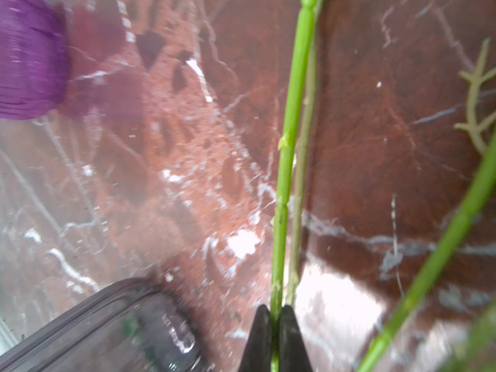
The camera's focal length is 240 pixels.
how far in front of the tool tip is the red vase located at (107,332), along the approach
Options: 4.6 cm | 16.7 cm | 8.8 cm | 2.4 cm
2.4 cm
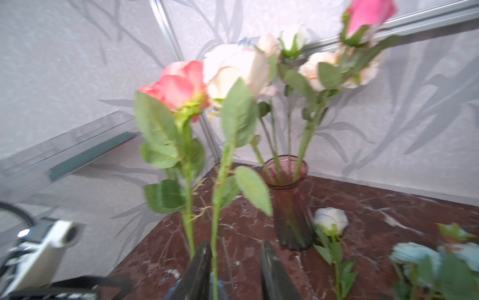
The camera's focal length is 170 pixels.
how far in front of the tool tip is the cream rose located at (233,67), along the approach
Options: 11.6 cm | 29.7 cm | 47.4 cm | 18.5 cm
11.6 cm
